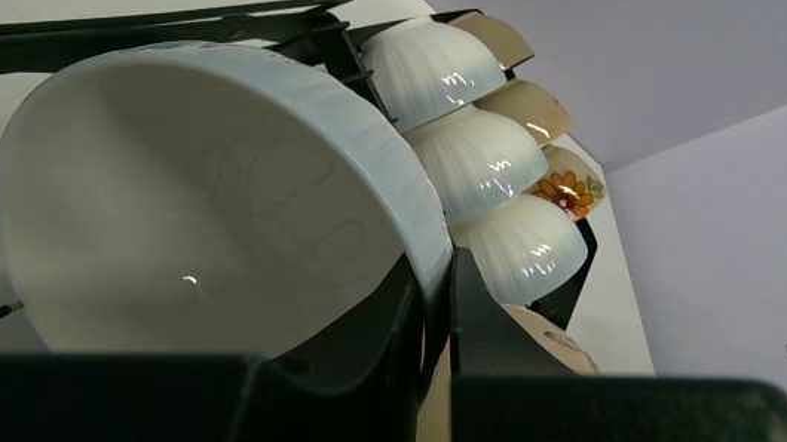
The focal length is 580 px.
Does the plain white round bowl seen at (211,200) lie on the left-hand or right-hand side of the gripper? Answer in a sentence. Aligning the TCP with the plain white round bowl seen at (211,200) requires a shift to the left.
